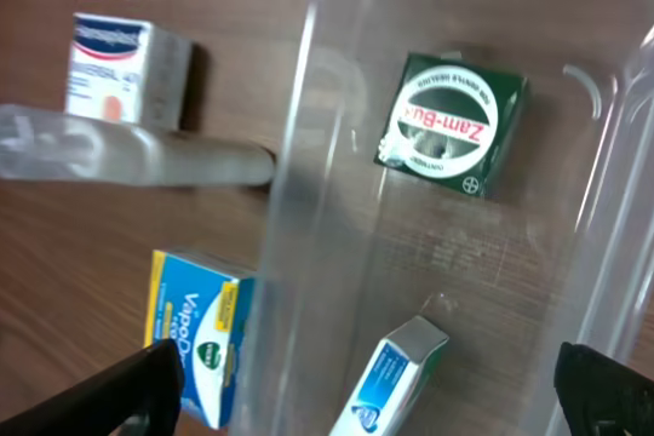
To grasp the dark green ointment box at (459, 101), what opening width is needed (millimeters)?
About 63mm.

